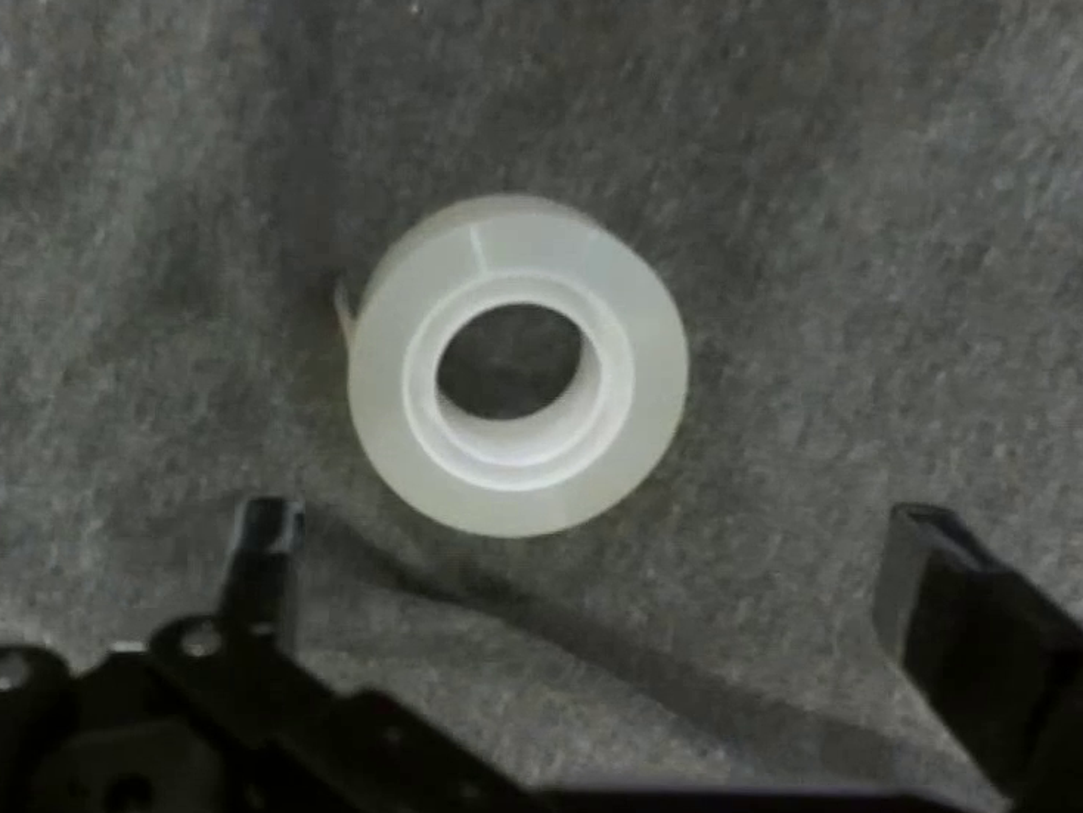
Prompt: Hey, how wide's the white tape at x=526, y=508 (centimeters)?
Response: 5.6 cm.

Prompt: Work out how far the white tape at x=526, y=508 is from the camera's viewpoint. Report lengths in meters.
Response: 0.185 m.

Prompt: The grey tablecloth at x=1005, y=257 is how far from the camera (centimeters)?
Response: 18.2 cm.

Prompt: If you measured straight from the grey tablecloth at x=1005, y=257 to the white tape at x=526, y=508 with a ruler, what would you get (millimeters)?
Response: 91 mm.

